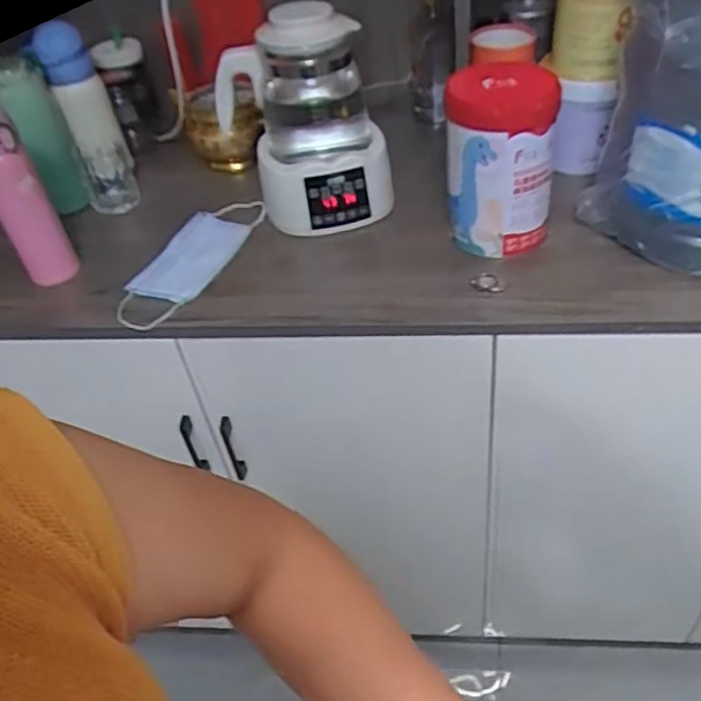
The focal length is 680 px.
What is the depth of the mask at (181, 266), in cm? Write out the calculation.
Opposite edges: (254, 200), (131, 329)
True span ≈ 23.1 cm
Span in pixels = √((254 − 131)² + (329 − 200)²) = 178 px
Distance from the camera = focal length × true span ÷ span in pixels = 680 × 23.1 ÷ 178 = 88.2 cm
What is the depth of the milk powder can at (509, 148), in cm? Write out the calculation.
Opposite edges: (499, 61), (499, 258)
True span ≈ 23.8 cm
Span in pixels = 258 − 61 = 197 px
Distance from the camera = focal length × true span ÷ span in pixels = 680 × 23.8 ÷ 197 = 82.2 cm
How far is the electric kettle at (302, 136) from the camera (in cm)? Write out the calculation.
Opposite edges: (275, 5), (327, 235)
True span ≈ 29.9 cm
Span in pixels = √((327 − 275)² + (235 − 5)²) = 236 px
Distance from the camera = focal length × true span ÷ span in pixels = 680 × 29.9 ÷ 236 = 86.2 cm
